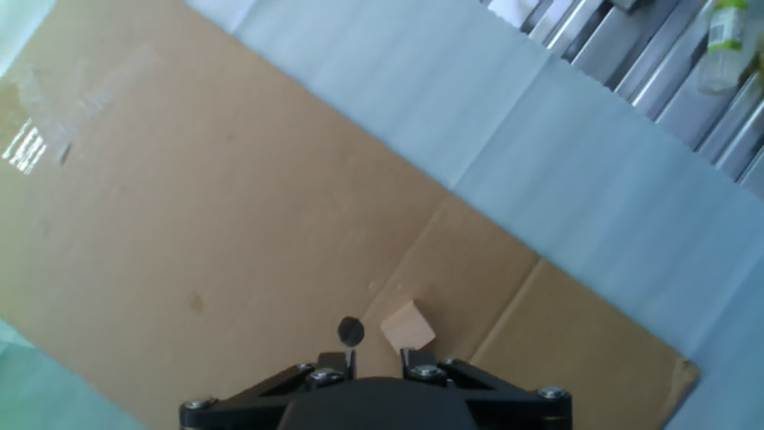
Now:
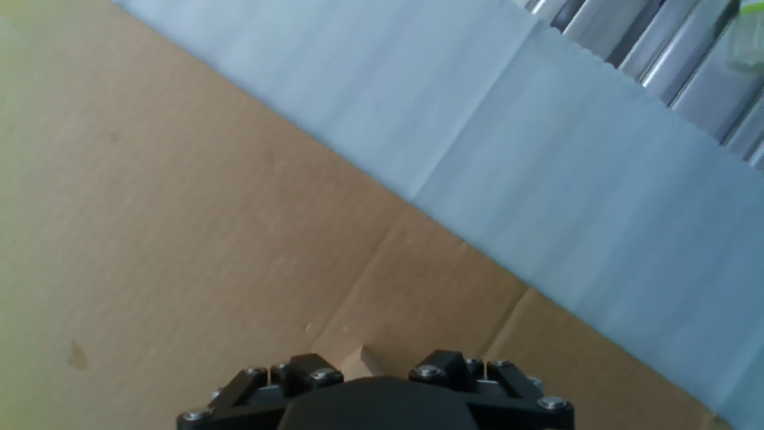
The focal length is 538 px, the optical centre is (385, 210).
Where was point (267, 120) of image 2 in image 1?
[344, 126]
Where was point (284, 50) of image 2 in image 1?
[357, 74]
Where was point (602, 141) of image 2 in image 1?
[600, 147]
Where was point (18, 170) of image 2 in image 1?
[157, 160]
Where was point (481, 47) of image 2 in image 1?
[508, 73]
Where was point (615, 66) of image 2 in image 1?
[611, 89]
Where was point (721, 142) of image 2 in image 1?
[694, 149]
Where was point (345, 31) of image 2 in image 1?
[404, 60]
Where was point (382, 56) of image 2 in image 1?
[431, 79]
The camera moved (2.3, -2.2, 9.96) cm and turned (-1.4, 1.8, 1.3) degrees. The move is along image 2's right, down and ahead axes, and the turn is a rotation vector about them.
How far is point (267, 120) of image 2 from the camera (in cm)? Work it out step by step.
In image 1: (344, 126)
Lens distortion: small
With the camera's turn undone = (344, 126) rotated by (1.4, -1.8, -1.3) degrees = (325, 113)
Disparity in x = 325 - 267 = 58 px
Pixels from centre = 325 - 385 = -60 px
Depth = (focal length × move right - pixels from centre × move ahead) / disparity = (538 × 2.3 - (-60) × 9.96) / 58 = (1237.4 - (-597.6)) / 58 = 1835 / 58 = 31.6 cm
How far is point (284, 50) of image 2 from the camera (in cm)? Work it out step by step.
In image 1: (357, 74)
Lens distortion: small
With the camera's turn undone = (357, 74) rotated by (1.4, -1.8, -1.3) degrees = (337, 60)
Disparity in x = 337 - 284 = 53 px
Pixels from centre = 337 - 385 = -48 px
Depth = (focal length × move right - pixels from centre × move ahead) / disparity = (538 × 2.3 - (-48) × 9.96) / 53 = (1237.4 - (-478.08)) / 53 = 1715.48 / 53 = 32.4 cm
